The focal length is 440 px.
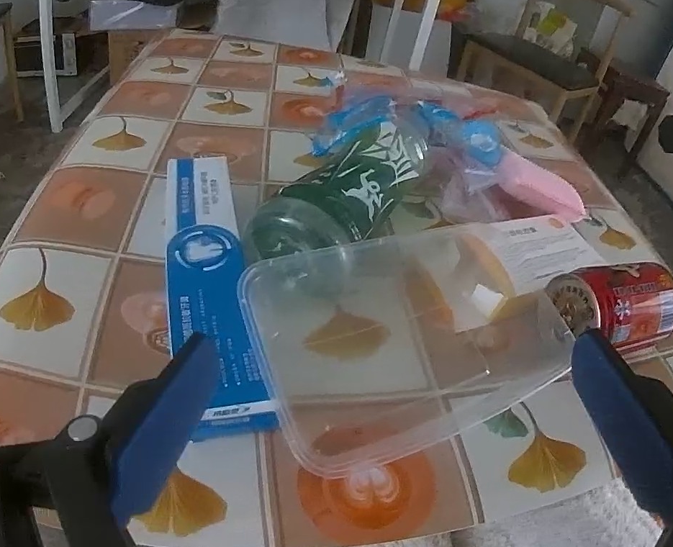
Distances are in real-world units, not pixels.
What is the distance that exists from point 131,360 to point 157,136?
246 millimetres

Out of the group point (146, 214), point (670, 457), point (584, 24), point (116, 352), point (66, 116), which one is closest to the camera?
point (670, 457)

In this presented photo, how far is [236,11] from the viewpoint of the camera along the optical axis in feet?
4.042

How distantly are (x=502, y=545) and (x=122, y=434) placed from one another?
0.250m

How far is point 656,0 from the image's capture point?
1356 millimetres

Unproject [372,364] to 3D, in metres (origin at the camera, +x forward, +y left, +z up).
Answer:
(0.252, -0.020, -0.053)

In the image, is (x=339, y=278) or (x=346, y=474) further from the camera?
(x=339, y=278)

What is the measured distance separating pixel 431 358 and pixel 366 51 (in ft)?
5.851

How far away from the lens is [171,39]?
0.599 m

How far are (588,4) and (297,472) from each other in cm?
222.2

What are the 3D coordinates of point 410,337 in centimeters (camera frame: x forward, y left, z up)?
(27.0, -4.5, -4.0)

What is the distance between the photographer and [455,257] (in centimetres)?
29.7

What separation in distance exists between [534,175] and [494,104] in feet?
1.039

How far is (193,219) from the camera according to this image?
0.867ft

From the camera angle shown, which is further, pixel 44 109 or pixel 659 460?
pixel 44 109

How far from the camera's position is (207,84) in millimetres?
489

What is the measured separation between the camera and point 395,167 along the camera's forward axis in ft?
0.987

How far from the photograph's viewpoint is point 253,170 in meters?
0.376

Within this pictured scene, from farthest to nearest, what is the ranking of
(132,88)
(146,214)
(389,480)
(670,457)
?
(132,88)
(146,214)
(389,480)
(670,457)

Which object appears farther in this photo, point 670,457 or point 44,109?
point 44,109

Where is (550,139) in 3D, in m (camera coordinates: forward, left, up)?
(0.538, -0.294, 0.182)

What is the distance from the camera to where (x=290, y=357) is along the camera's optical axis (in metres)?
0.248

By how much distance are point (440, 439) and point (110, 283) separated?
8.50 inches
